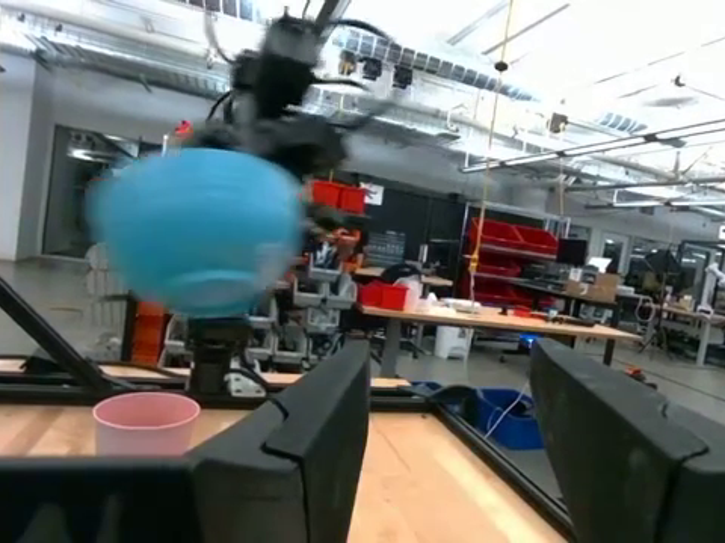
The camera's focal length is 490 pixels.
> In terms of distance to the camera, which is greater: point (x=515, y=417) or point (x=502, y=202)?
Point (x=502, y=202)
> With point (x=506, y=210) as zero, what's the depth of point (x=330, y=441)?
-5.17 meters
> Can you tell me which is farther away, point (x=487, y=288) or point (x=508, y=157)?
Point (x=508, y=157)
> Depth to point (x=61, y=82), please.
5.23 meters
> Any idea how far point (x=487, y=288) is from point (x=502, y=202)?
1.86 meters
